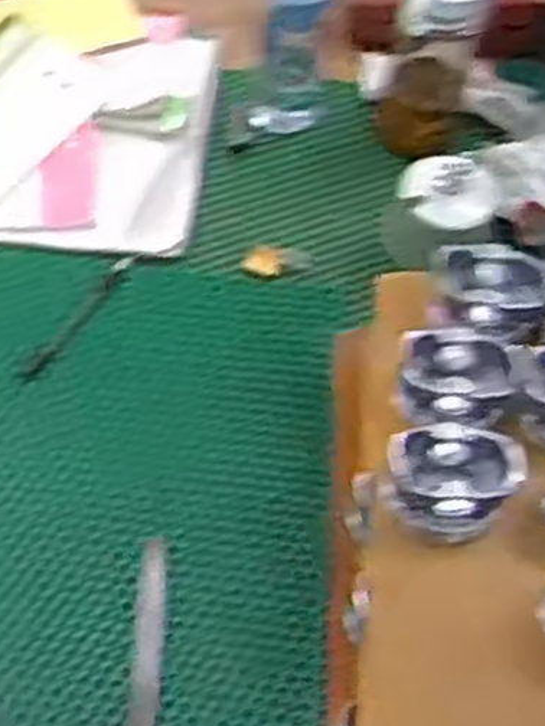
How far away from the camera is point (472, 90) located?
1111mm

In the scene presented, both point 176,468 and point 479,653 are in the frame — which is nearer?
point 479,653

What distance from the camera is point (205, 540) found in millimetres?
844

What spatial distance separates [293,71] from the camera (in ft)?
3.399

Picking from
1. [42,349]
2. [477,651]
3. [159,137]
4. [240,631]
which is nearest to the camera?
[477,651]

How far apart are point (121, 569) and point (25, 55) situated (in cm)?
54.9

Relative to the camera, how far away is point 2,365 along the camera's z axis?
922 mm

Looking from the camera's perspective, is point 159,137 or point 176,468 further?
point 159,137

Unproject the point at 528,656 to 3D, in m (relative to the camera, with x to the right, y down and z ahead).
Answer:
(0.155, 0.179, 0.663)

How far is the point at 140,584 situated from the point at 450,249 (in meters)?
0.349

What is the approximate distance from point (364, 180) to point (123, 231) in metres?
0.226

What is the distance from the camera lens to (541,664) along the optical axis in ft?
2.170

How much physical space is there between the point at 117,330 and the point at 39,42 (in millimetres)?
340

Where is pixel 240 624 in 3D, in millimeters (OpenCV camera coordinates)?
(-24, 198, 809)

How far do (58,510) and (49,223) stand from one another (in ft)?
0.942

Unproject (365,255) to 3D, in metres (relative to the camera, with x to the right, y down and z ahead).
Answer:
(0.082, -0.095, 0.996)

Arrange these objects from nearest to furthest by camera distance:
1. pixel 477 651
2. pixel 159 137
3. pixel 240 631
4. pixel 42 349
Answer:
1. pixel 477 651
2. pixel 240 631
3. pixel 42 349
4. pixel 159 137

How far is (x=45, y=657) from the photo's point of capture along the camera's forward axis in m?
0.785

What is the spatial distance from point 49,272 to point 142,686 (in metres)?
0.388

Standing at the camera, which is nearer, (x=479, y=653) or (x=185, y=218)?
(x=479, y=653)

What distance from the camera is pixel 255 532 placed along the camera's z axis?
85.4cm

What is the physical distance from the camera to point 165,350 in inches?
37.16

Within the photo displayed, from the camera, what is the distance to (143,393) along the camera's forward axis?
91.9 centimetres
